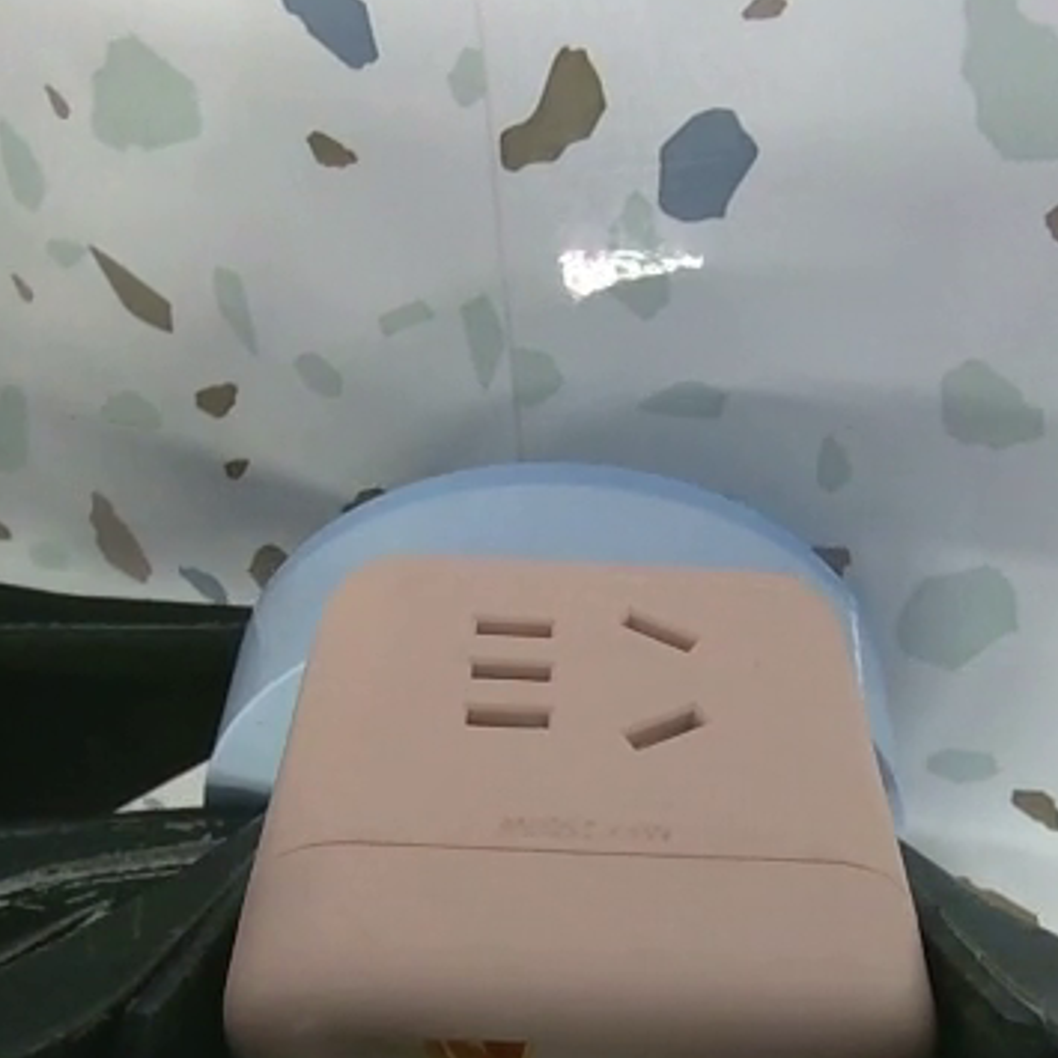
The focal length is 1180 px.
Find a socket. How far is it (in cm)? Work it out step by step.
Position in the image: (576, 967)
Edge pixels: (243, 917), (918, 947)
Span in pixels = sqrt((918 - 243)^2 + (947 - 917)^2) = 676 px
Physical span ≈ 5.5 cm
Depth = focal length * physical span / span in pixels = 1180 * 5.5 / 676 = 9.6 cm
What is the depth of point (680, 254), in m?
0.165
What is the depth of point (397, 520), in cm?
14.9
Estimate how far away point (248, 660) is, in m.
0.154
